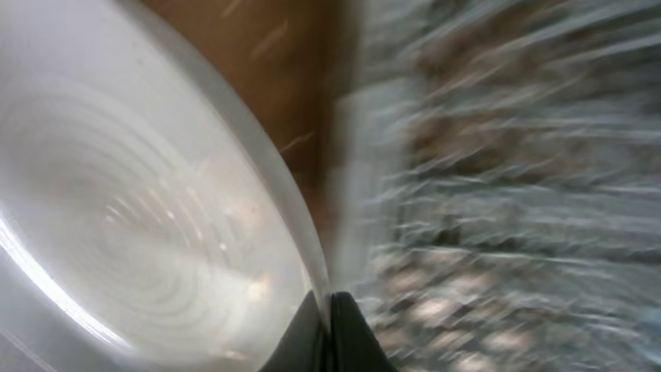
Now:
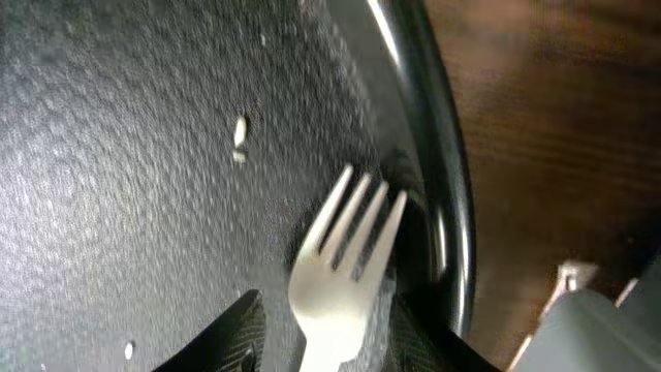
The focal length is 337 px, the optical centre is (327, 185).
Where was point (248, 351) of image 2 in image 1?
on the gripper
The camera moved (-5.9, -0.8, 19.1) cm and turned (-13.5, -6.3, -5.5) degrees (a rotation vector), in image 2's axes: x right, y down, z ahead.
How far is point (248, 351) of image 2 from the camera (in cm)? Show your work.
Match in image 1: it moves with the camera, so can't triangulate
Estimated depth: about 7.9 cm
